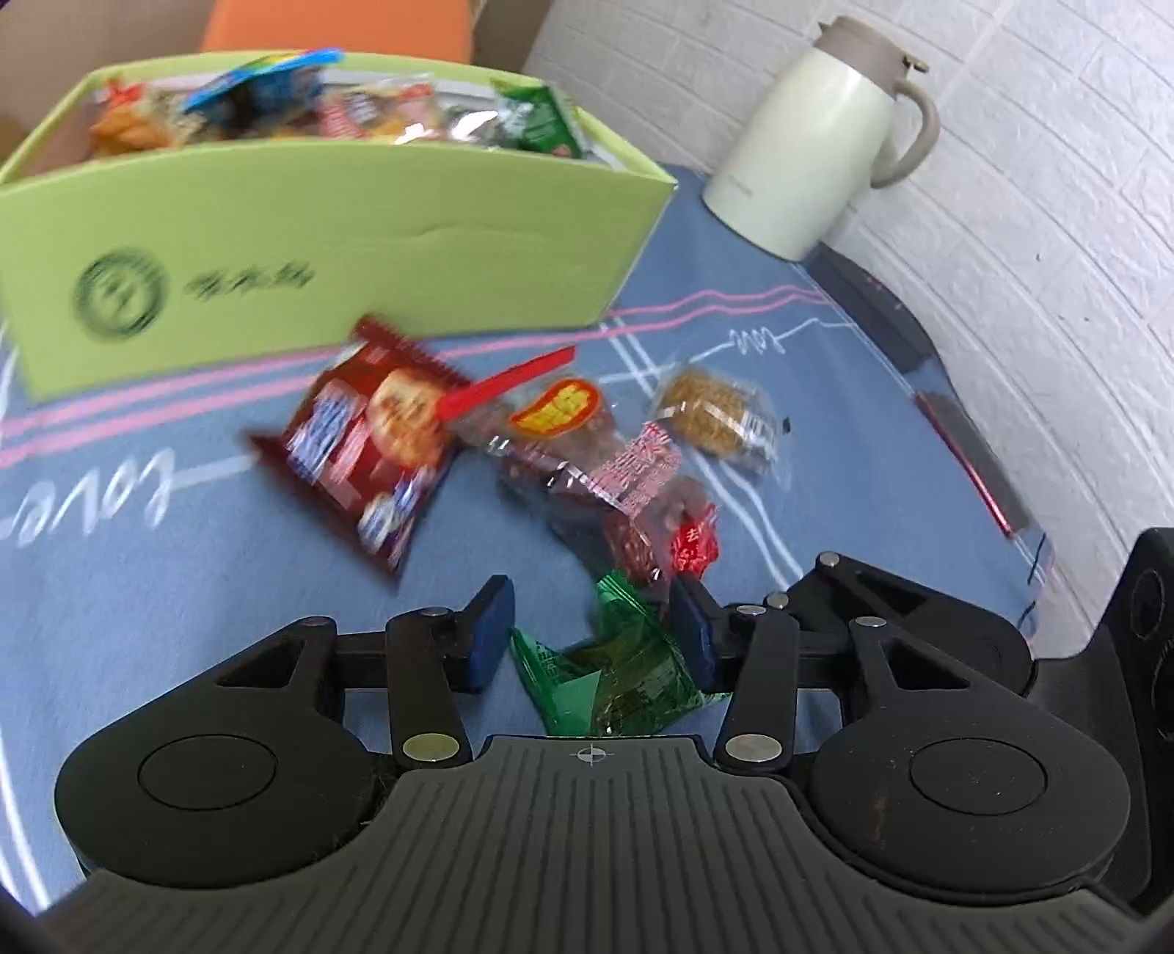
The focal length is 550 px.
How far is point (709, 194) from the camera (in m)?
0.50
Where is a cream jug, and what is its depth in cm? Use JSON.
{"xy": [807, 139], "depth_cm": 41.3}
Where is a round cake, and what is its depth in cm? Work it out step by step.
Position in the image: (715, 418)
Edge pixels: (657, 388), (775, 442)
Span in pixels = sqrt((775 - 657)^2 + (442 - 388)^2) = 130 px
Actual span: about 6.1 cm
Distance from the camera = focal length * actual span / span in pixels = 550 * 6.1 / 130 = 25.8 cm
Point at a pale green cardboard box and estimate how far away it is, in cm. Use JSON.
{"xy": [330, 242], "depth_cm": 16.3}
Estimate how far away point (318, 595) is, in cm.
14.4
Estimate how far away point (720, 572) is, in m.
0.21
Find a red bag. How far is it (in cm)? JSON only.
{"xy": [367, 448], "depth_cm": 15.4}
